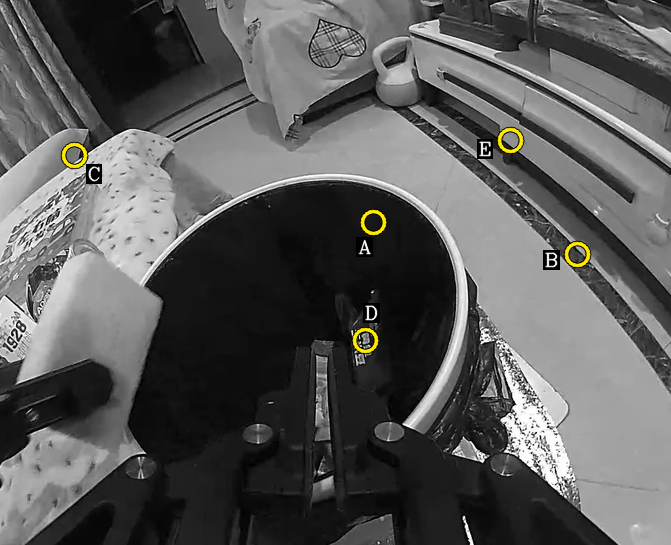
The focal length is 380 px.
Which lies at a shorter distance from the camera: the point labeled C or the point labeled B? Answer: The point labeled B.
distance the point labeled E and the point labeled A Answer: 32.4 inches.
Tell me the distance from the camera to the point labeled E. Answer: 34.0 inches.
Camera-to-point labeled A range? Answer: 9.3 inches.
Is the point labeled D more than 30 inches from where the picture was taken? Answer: No.
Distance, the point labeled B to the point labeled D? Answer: 26.4 inches.
